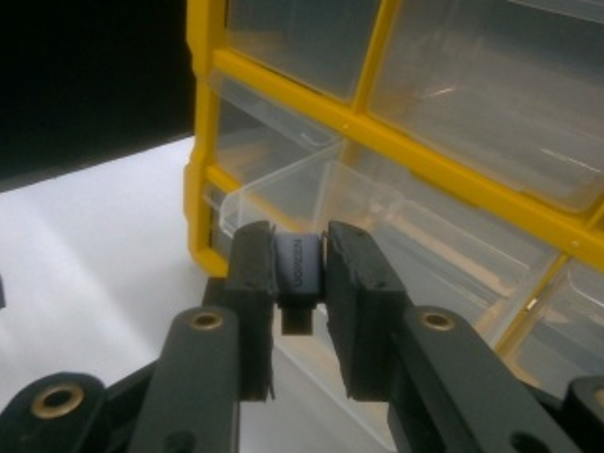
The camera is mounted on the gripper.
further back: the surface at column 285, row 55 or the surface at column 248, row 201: the surface at column 285, row 55
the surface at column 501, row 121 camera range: 19.3cm
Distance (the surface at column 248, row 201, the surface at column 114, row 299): 24.7cm
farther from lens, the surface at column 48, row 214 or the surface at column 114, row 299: the surface at column 48, row 214
